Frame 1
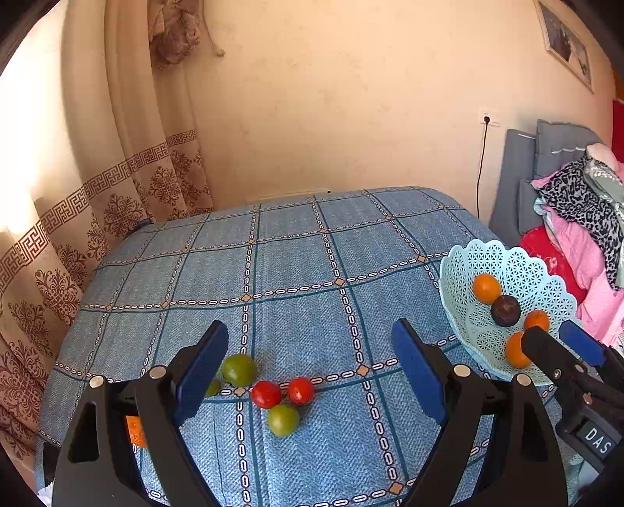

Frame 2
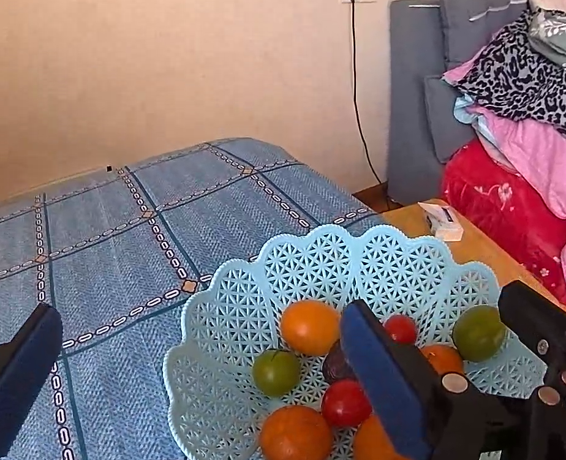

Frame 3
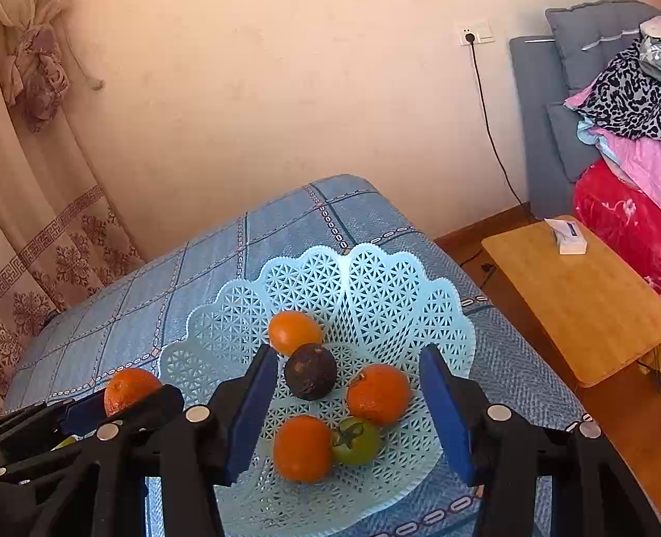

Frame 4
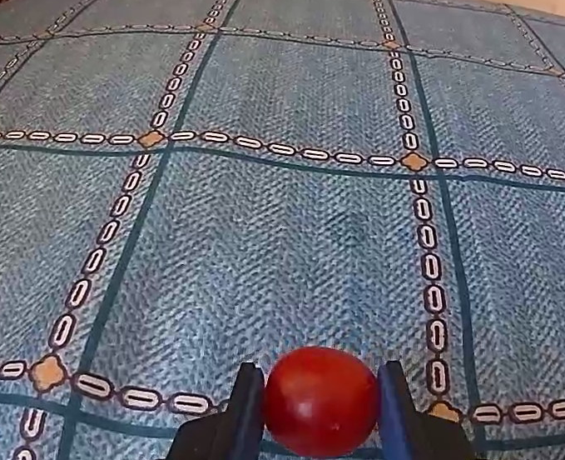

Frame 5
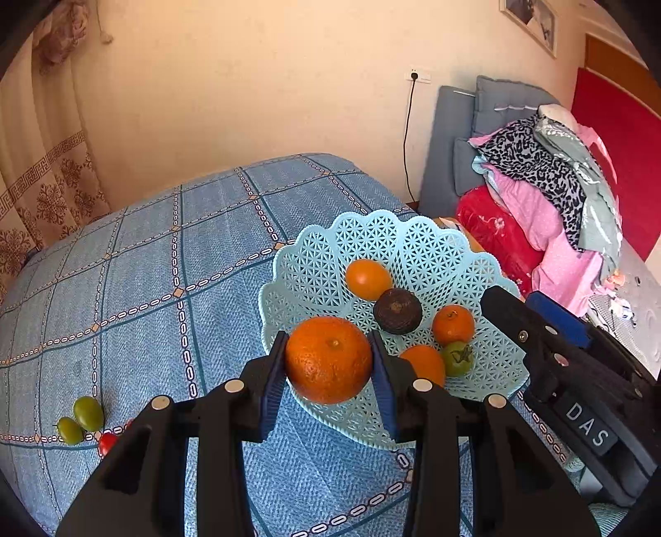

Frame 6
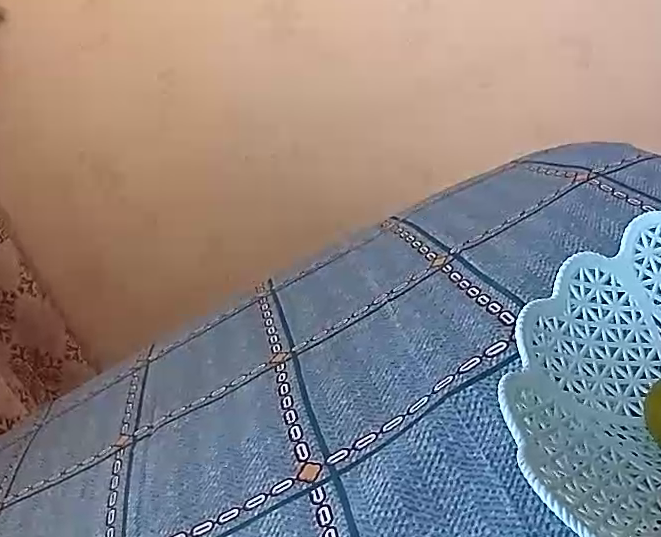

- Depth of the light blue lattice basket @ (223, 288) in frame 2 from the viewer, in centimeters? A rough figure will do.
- 24 cm
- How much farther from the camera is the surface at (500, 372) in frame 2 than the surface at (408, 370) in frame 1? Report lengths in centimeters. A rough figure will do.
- 10 cm
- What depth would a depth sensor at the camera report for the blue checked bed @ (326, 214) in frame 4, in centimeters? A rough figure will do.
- 21 cm
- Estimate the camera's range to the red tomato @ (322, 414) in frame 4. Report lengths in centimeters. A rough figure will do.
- 11 cm
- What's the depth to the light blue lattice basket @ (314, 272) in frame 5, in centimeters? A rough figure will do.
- 23 cm
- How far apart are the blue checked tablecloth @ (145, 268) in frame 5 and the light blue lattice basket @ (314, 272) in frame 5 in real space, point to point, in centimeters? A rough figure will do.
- 22 cm
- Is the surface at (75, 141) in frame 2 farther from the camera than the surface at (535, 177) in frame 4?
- yes
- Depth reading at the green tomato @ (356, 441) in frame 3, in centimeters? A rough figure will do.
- 15 cm
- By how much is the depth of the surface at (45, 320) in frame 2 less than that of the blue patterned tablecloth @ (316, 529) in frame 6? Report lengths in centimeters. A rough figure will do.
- 17 cm
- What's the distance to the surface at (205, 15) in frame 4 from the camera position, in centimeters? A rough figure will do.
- 35 cm
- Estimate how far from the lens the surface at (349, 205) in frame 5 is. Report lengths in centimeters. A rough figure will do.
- 34 cm
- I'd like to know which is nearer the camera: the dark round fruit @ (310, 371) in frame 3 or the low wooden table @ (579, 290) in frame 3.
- the dark round fruit
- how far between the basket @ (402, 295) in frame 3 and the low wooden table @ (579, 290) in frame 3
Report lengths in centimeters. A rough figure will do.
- 74 cm
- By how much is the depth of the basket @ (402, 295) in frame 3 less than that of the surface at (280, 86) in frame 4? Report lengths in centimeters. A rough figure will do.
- 5 cm
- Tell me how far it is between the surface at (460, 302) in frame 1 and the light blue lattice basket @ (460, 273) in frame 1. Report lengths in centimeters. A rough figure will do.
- 4 cm
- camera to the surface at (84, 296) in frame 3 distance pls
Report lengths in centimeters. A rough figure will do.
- 76 cm
